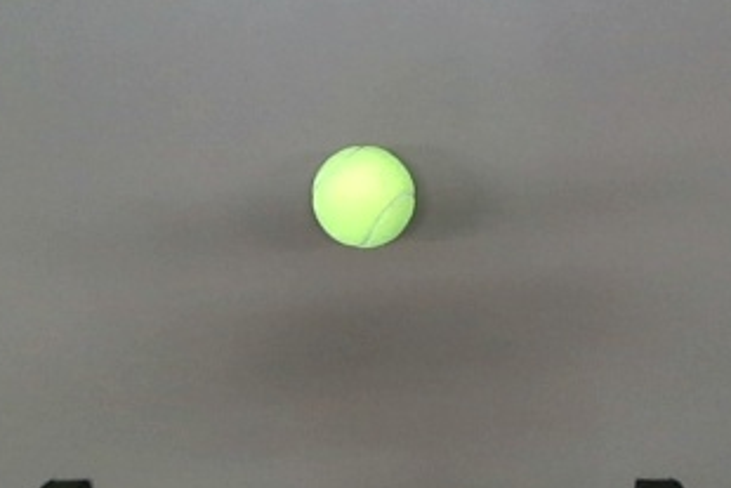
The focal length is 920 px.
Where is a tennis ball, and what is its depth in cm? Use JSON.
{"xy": [361, 187], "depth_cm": 57.6}
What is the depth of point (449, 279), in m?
0.64
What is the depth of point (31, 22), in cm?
59.9
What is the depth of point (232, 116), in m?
0.61
